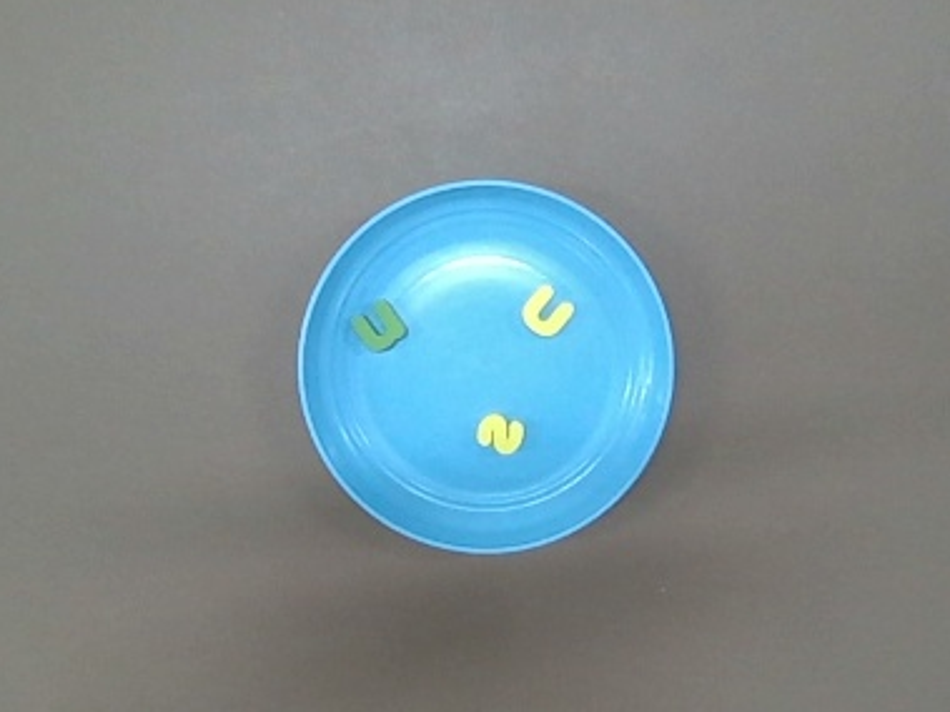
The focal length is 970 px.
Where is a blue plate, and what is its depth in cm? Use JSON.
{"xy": [485, 344], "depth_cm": 52.7}
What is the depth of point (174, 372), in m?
0.54
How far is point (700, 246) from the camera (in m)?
0.53
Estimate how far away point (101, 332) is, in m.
0.53
